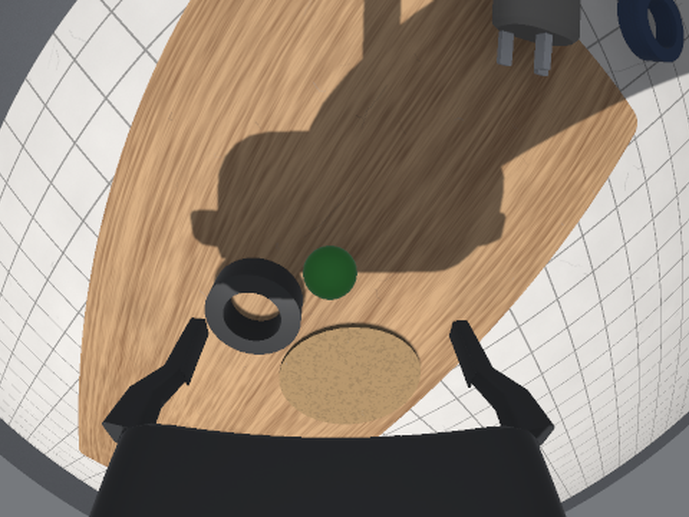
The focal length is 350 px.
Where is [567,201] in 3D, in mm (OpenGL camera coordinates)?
(134, 34, -177)

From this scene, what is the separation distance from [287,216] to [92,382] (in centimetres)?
23.1

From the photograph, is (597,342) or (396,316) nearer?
(396,316)

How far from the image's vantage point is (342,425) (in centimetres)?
25.3

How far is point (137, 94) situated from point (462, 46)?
163mm

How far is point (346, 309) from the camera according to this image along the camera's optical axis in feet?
0.663

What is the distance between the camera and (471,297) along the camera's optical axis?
0.668 feet

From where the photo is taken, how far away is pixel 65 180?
15.6 cm

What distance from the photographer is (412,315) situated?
20.7 centimetres

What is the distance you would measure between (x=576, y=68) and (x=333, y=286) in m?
0.178

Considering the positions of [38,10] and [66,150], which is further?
[38,10]

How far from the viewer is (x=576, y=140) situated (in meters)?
0.161

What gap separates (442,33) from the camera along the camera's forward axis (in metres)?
0.137

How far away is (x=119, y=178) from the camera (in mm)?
159

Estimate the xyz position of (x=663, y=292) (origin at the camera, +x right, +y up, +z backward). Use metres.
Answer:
(0.286, -0.030, -0.218)

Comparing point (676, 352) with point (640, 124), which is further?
point (676, 352)

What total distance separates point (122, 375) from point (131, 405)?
171 mm
